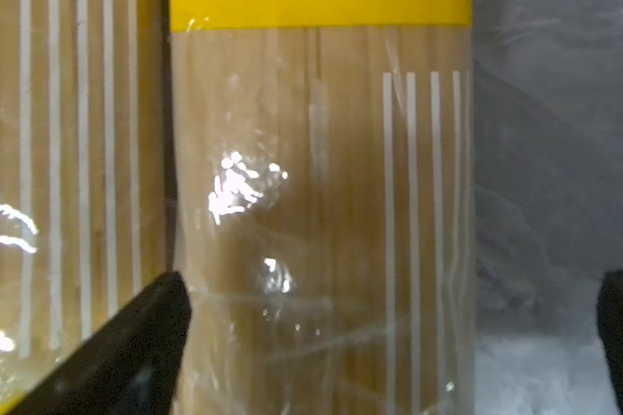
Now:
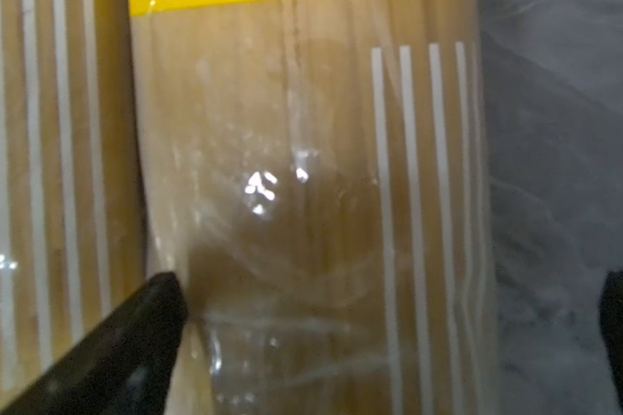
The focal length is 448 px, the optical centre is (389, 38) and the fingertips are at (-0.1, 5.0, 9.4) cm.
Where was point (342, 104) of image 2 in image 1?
[355, 118]
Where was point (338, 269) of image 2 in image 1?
[344, 254]
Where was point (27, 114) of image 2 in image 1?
[78, 111]
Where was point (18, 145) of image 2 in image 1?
[70, 139]
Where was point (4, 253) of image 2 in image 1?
[54, 232]
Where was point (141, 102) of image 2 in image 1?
[177, 106]
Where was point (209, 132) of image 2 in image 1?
[238, 136]
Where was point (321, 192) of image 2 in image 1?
[333, 191]
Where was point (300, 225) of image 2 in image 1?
[313, 216]
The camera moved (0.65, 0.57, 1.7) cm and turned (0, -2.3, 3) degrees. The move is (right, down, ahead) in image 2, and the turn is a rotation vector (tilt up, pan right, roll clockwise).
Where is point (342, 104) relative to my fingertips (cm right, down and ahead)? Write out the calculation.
In image 1: (355, 118)
Lens distortion: small
Corrected for the turn = (355, 118) rotated by (0, 2.3, -3) degrees = (377, 119)
Shift in x = 377 - 342 = 35 px
Pixels from centre = 377 - 389 = -12 px
Depth = (focal length * move right - pixels from centre * move ahead) / shift = (448 * 0.65 - (-12) * 1.7) / 35 = (291.2 - (-20.4)) / 35 = 311.6 / 35 = 8.9 cm
Right of the camera = (x - centre x) * depth / focal length = (342 - 389) * 8.9 / 448 = -0.9 cm
Down from the camera = (y - centre y) * depth / focal length = (104 - 38) * 8.9 / 448 = 1.3 cm
Offset = (right, down, depth) - fingertips = (-0.9, 1.3, 8.9) - (-0.1, 5.0, 9.4) = (-0.8, -3.7, -0.5) cm
Would closing now pinch that exact spot? no
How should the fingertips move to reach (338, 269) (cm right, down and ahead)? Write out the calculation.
In image 1: (344, 254)
Lens distortion: small
Corrected for the turn = (344, 254) rotated by (0, 2.3, -3) degrees = (373, 255)
Shift in x = 373 - 338 = 35 px
Pixels from centre = 373 - 389 = -16 px
Depth = (focal length * move right - pixels from centre * move ahead) / shift = (448 * 0.65 - (-16) * 1.7) / 35 = (291.2 - (-27.2)) / 35 = 318.4 / 35 = 9.1 cm
Right of the camera: about -1.1 cm
Down from the camera: about 4.4 cm
Offset = (right, down, depth) - fingertips = (-1.1, 4.4, 9.1) - (-0.1, 5.0, 9.4) = (-1.0, -0.6, -0.3) cm
Would closing now pinch that exact spot? yes
